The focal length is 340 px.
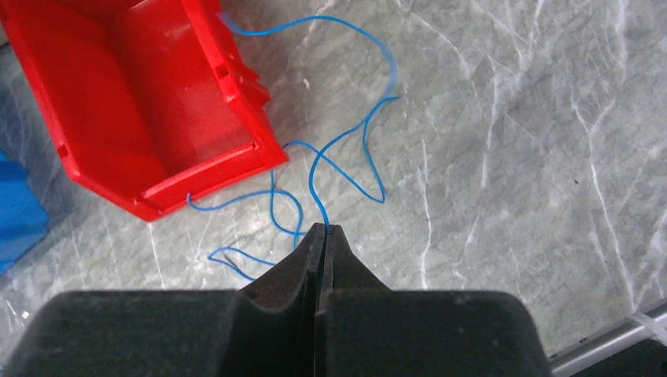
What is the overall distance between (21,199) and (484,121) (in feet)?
1.24

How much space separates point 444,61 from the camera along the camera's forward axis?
0.25m

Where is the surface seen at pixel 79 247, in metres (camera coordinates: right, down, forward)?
(-0.229, 0.053, 0.298)

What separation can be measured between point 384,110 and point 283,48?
0.09 meters

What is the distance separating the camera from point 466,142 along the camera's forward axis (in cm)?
25.6

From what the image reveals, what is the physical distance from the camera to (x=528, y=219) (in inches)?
10.02

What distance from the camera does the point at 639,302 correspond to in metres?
0.25

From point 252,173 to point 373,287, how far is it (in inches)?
7.17

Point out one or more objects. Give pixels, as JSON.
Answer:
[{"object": "loose blue wire", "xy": [347, 150]}]

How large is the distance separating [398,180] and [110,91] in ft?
0.75

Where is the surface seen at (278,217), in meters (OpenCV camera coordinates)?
(-0.050, 0.025, 0.276)

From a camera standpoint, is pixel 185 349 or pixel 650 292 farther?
pixel 650 292

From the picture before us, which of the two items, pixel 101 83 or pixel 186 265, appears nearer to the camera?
pixel 101 83

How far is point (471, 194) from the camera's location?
0.26m

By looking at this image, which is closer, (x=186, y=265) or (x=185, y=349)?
(x=185, y=349)

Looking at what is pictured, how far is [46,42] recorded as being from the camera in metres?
0.22

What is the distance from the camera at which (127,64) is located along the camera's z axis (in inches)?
10.93

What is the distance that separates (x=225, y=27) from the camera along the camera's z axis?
9.78 inches
